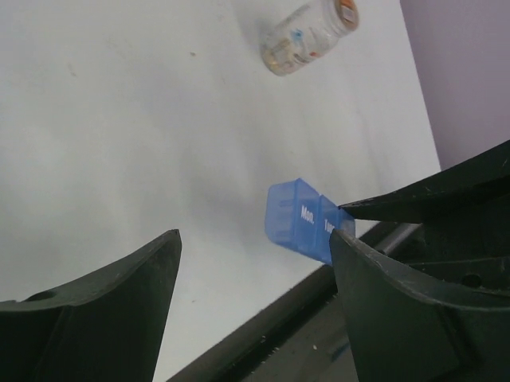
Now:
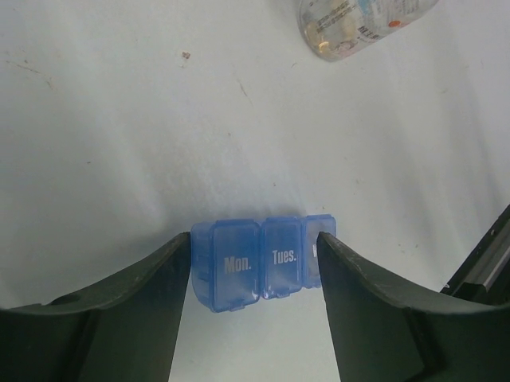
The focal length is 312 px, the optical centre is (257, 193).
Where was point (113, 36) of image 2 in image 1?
[155, 35]
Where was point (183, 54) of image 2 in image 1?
[191, 53]
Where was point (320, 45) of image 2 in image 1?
[272, 64]
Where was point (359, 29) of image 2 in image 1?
[294, 55]
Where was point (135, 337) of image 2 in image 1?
on the gripper
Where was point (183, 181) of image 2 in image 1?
[184, 122]
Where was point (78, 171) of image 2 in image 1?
[129, 100]
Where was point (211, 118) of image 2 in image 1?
[203, 91]
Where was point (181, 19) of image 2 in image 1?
[191, 33]
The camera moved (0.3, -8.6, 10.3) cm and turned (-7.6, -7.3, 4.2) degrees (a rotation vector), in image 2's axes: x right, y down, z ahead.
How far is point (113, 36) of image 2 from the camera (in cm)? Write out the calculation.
In image 1: (155, 35)
Lens distortion: small
With the camera's turn undone = (155, 35) rotated by (7.6, 7.3, -4.2) degrees = (178, -7)
Shift in x = 178 - 113 = 65 px
Pixels from centre = 178 - 257 = -79 px
Depth = (focal length * move right - pixels from centre * move ahead) / shift = (312 * 0.3 - (-79) * 10.3) / 65 = (93.6 - (-813.7)) / 65 = 907.3 / 65 = 14.0 cm
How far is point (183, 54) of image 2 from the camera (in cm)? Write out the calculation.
In image 1: (191, 53)
Lens distortion: small
With the camera's turn undone = (191, 53) rotated by (7.6, 7.3, -4.2) degrees = (216, 8)
Shift in y = 8 - 54 = -46 px
Pixels from centre = 8 - 193 = -185 px
Depth = (focal length * move down - pixels from centre * move ahead) / shift = (312 * (-8.6) - (-185) * 10.3) / (-46) = (-2683.2 - (-1905.5)) / (-46) = -777.7 / (-46) = 16.9 cm
